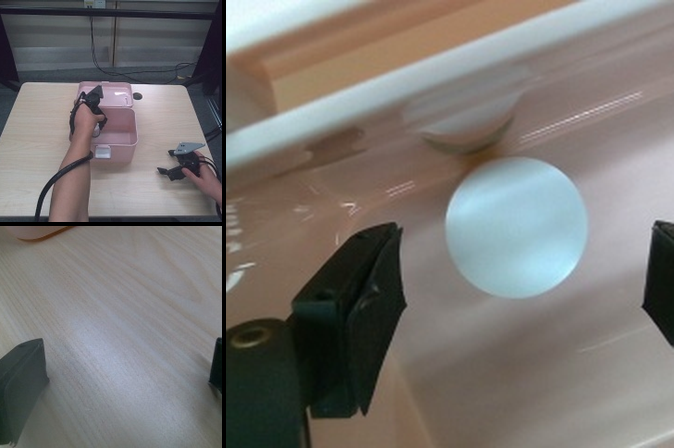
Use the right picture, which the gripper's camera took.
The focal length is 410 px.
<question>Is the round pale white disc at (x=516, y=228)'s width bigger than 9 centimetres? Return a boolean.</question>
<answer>False</answer>
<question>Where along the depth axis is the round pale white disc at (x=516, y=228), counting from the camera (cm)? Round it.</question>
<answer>About 11 centimetres.</answer>
